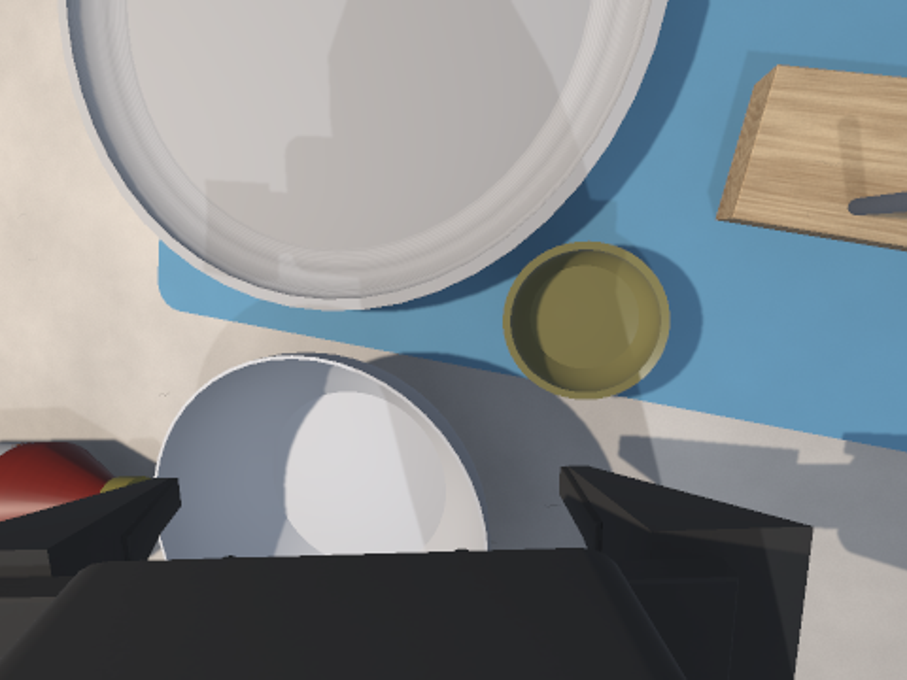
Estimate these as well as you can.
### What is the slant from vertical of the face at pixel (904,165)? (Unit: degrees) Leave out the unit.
90

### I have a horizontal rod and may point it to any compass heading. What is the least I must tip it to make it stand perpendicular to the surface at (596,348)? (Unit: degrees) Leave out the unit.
90

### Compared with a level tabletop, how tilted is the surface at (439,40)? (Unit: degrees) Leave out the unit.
0

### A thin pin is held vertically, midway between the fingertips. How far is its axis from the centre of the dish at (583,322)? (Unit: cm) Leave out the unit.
5

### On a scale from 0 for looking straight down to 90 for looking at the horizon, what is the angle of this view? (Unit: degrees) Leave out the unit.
16

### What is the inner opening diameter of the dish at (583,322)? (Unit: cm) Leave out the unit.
6

